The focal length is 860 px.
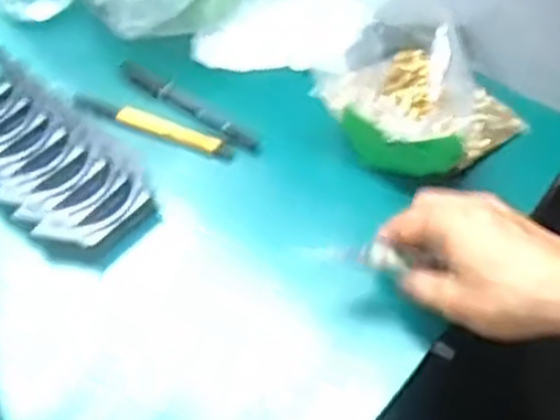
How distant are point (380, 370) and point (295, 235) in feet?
0.385

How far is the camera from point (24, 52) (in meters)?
0.700

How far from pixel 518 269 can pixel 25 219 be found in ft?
1.099

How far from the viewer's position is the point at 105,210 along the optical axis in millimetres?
588

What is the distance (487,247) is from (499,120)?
190 mm

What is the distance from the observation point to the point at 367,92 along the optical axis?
622 mm

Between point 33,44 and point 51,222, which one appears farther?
point 33,44

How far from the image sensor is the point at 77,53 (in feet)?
2.295

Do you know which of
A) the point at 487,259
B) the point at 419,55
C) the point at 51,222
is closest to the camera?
the point at 487,259

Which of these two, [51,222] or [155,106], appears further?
[155,106]

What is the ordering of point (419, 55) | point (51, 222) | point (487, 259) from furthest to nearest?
point (419, 55) → point (51, 222) → point (487, 259)

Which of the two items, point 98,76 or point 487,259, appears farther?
point 98,76

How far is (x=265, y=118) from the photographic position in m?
0.638

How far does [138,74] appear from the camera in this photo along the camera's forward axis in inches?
26.51

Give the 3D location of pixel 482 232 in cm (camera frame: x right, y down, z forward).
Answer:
(10.9, 1.2, 45.8)

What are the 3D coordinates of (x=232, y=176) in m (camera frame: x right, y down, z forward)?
(-0.035, -0.024, 0.624)

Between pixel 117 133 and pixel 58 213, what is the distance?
8.8cm

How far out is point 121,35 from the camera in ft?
2.278

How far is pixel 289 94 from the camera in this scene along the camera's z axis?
25.62 inches

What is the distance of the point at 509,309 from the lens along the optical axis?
17.25 inches

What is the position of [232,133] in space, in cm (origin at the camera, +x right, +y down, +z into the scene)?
(-3.5, -5.6, 63.4)

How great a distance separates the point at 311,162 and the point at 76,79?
205 mm

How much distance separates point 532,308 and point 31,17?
19.31 inches
